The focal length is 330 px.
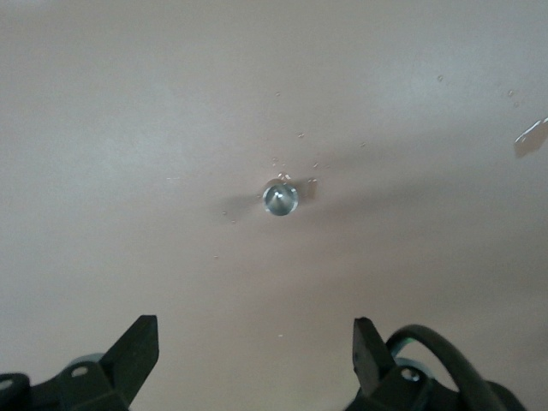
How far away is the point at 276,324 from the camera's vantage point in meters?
0.640

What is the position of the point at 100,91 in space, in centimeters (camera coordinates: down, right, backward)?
(-19.6, -29.3, -54.8)

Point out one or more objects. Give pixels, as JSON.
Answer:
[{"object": "metal cup", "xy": [282, 199]}]

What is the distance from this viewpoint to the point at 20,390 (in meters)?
0.096

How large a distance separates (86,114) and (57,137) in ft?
0.207

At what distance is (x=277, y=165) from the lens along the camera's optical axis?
58.7cm

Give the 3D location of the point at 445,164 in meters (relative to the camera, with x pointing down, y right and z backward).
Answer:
(-0.081, 0.310, -0.605)

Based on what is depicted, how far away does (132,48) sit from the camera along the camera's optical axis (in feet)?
1.771

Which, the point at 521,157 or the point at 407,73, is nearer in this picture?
the point at 407,73

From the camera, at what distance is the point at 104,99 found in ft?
1.808

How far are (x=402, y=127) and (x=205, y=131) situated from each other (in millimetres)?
346

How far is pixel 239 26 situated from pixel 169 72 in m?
0.138

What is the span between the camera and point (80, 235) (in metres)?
0.588

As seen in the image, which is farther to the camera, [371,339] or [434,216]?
[434,216]

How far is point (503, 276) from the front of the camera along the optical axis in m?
0.651

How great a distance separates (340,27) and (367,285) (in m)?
0.464

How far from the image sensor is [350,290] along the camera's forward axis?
636 millimetres

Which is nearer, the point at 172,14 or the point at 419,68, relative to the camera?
the point at 172,14
